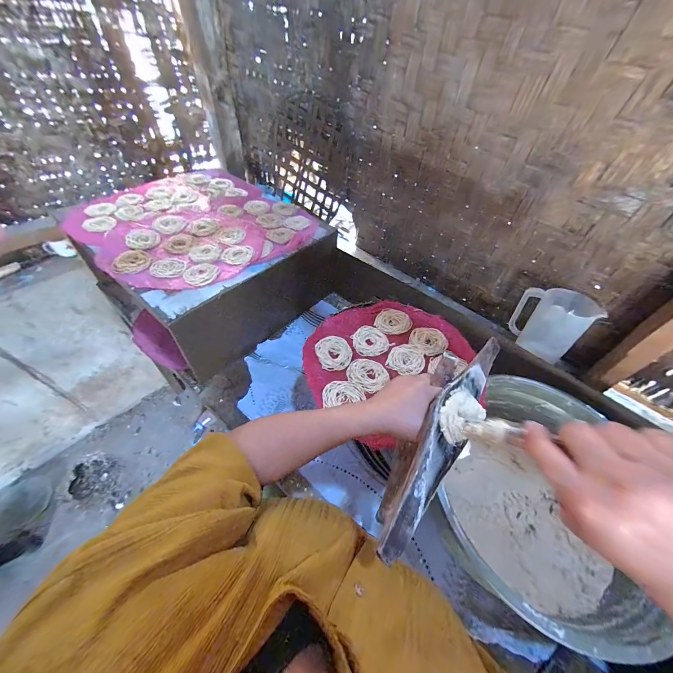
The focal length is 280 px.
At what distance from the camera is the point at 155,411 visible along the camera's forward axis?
148.3 centimetres

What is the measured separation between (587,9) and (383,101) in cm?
40.5

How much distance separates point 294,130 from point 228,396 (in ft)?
2.95

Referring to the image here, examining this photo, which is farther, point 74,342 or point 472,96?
point 74,342

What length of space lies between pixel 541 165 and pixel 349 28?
55.8cm

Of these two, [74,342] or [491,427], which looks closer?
[491,427]

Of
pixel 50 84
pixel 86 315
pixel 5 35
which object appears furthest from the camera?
pixel 86 315

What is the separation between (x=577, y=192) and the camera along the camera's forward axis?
559 millimetres

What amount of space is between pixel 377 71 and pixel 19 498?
1.93 meters

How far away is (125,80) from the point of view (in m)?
0.88

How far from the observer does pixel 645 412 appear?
69.3 cm

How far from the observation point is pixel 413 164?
752 millimetres

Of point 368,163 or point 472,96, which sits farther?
point 368,163

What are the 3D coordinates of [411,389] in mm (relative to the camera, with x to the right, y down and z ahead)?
(91, 65, 346)

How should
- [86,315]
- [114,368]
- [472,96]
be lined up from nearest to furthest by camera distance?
[472,96] → [86,315] → [114,368]

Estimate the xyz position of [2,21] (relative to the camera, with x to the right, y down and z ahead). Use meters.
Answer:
(-0.800, -0.754, 0.679)

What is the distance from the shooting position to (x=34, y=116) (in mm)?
787

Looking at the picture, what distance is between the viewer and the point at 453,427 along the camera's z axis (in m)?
0.30

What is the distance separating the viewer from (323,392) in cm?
51.3

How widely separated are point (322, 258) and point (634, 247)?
68.1cm

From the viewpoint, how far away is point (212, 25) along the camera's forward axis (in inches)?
35.07

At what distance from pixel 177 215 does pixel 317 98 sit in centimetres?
54.0

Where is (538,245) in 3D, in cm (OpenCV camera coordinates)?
(46.8, -21.0, 65.6)
